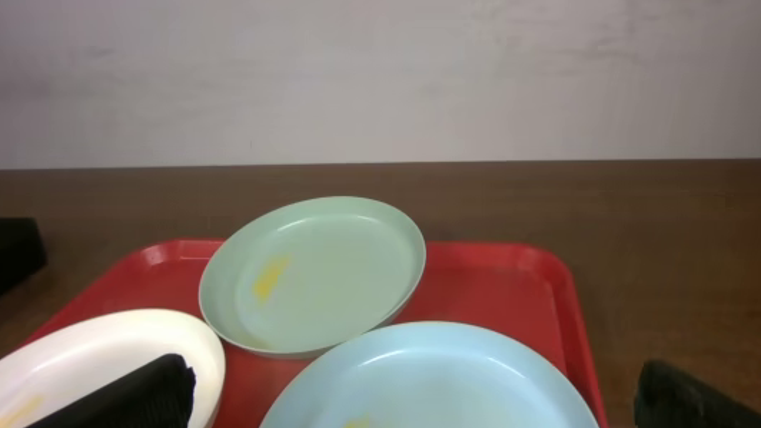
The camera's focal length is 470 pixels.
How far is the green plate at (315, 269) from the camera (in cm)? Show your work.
True size: about 18.2 cm
Edge pixels: (210, 324), (415, 225)
Size in the image = sqrt((415 - 210)^2 + (324 - 225)^2) = 228 px
Depth = focal length * true size / size in the image = 470 * 18.2 / 228 = 37.5 cm
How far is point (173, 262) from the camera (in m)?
0.45
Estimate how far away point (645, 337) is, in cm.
32.6
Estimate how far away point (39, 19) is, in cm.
61.2
